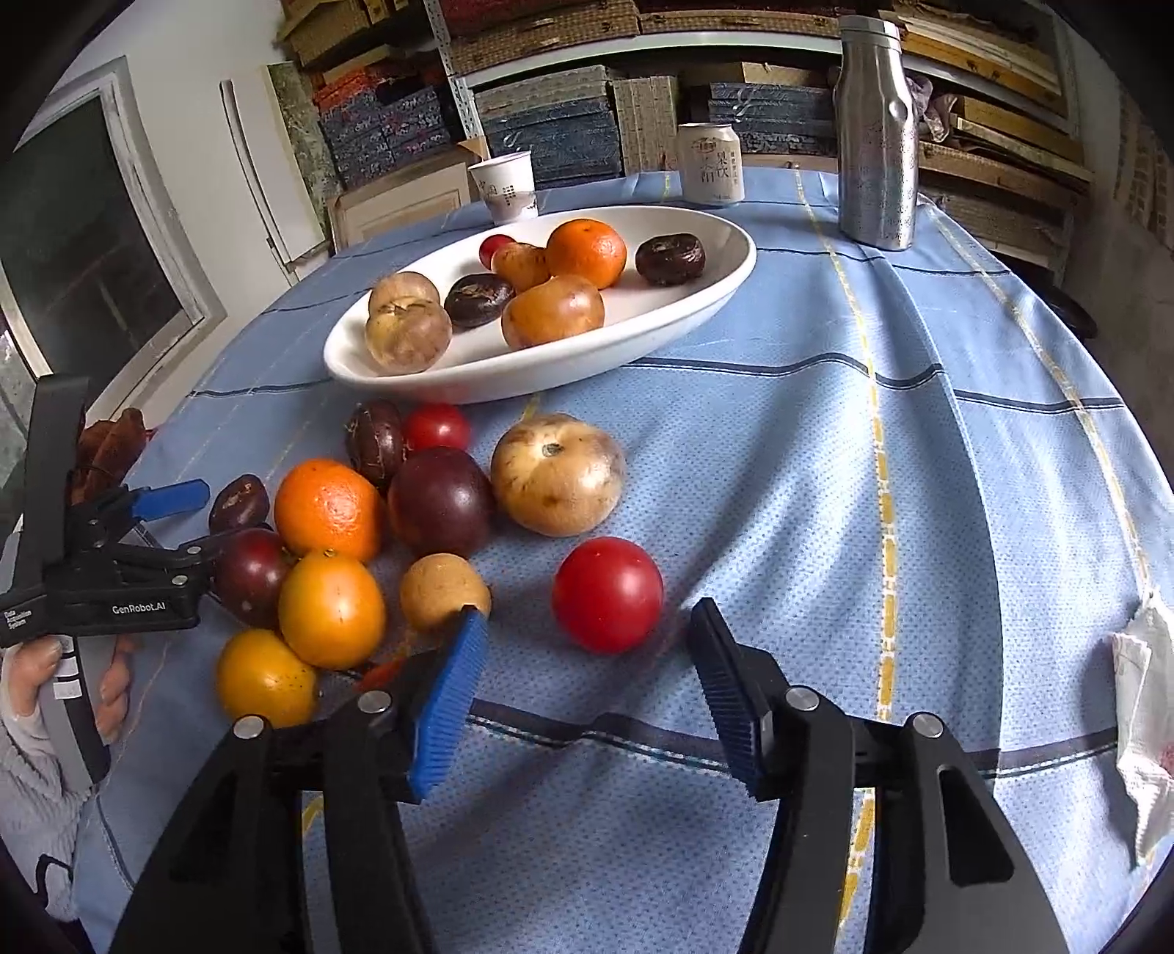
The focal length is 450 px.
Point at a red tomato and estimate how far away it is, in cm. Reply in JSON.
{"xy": [608, 593], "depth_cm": 10.8}
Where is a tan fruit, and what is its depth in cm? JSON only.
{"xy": [557, 473], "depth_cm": 13.5}
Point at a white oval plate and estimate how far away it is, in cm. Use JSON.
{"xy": [513, 382], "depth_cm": 16.3}
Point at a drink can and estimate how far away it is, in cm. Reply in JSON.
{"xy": [708, 161], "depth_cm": 32.9}
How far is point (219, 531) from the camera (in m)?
0.173
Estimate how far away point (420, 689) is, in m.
0.077
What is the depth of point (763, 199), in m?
0.377
